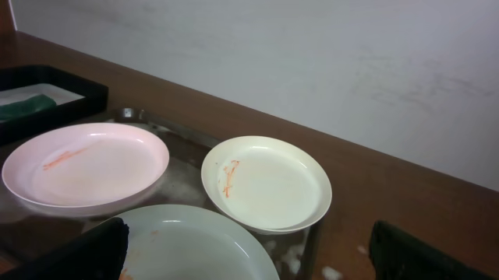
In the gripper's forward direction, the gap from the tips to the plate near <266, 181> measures 26 cm.
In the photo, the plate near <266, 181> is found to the right of the gripper.
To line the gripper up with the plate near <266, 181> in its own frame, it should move 3 cm right and 15 cm down.
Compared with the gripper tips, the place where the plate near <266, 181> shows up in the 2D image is higher.
